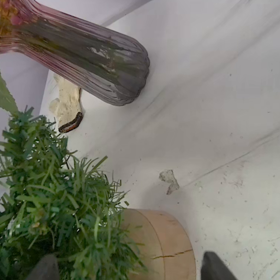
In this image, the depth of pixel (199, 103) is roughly 12.0 inches.
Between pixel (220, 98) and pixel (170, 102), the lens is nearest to pixel (220, 98).
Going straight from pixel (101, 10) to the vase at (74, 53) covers 10.3 inches.
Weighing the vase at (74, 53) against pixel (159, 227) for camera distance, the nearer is pixel (159, 227).
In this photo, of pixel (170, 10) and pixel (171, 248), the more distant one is pixel (170, 10).
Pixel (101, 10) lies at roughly 20.7 inches from the camera.
